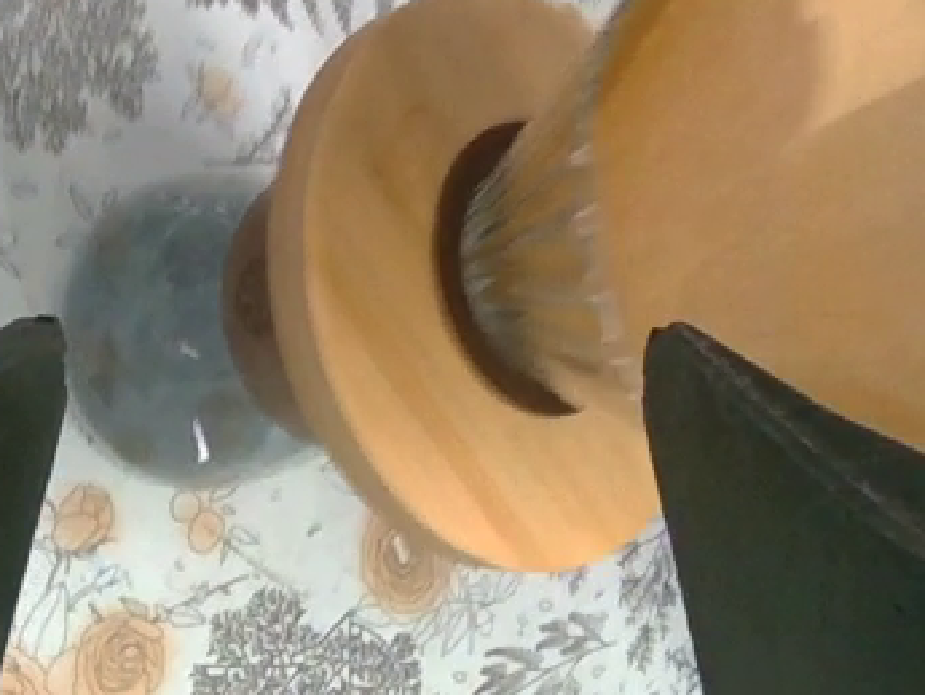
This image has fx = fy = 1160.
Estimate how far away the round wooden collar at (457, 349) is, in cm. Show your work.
Real size ≈ 10.7 cm
Opposite edges: (408, 6), (488, 563)
Apparent size = √((488 - 408)² + (563 - 6)²) = 563 px
Depth = focal length · real size / apparent size = 1160 · 10.7 / 563 = 22.0 cm
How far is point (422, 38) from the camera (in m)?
0.226
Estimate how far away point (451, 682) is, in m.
0.382
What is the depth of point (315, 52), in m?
0.396
